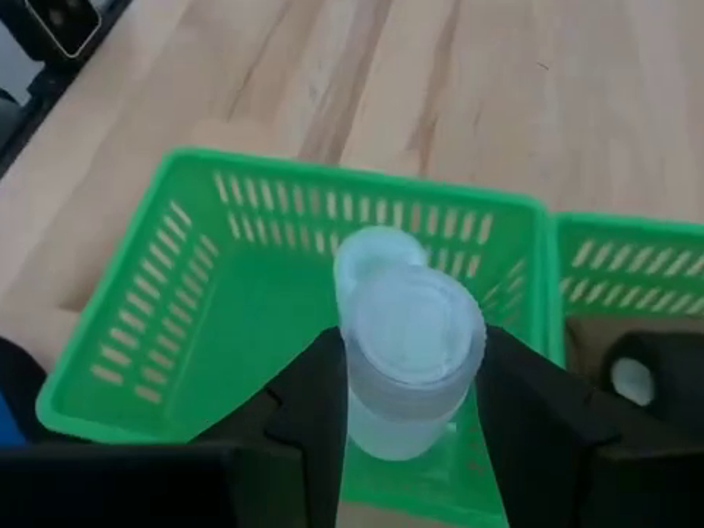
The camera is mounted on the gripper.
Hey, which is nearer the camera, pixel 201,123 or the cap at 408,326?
cap at 408,326
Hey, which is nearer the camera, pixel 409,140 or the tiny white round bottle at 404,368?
tiny white round bottle at 404,368
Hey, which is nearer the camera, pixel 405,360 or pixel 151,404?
pixel 405,360
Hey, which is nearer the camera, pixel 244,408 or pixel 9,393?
pixel 244,408
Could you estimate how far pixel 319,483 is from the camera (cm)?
7.0
